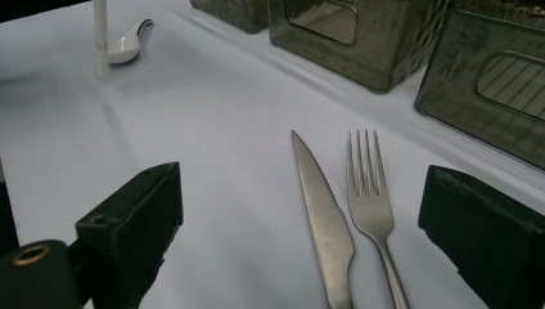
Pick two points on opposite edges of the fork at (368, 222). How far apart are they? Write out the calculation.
True size ≈ 2.1 cm
Edges: (355, 225), (392, 218)
Apparent size = √((392 - 355)² + (225 - 218)²) = 38 px
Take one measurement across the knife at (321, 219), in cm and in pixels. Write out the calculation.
True size ≈ 1.9 cm
Edges: (310, 222), (342, 215)
Apparent size = √((342 - 310)² + (222 - 215)²) = 33 px
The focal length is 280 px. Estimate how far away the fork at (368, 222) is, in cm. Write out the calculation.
Depth = focal length · true size / apparent size = 280 · 2.1 / 38 = 15.5 cm
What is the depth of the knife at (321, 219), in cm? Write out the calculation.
Depth = focal length · true size / apparent size = 280 · 1.9 / 33 = 16.1 cm
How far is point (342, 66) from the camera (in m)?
0.250
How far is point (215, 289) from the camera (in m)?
0.141
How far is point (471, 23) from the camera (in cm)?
16.1
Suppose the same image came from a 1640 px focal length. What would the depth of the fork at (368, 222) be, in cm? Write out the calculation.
Depth = focal length · true size / apparent size = 1640 · 2.1 / 38 = 90.6 cm
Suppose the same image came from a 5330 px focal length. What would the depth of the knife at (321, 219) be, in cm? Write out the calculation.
Depth = focal length · true size / apparent size = 5330 · 1.9 / 33 = 306.9 cm
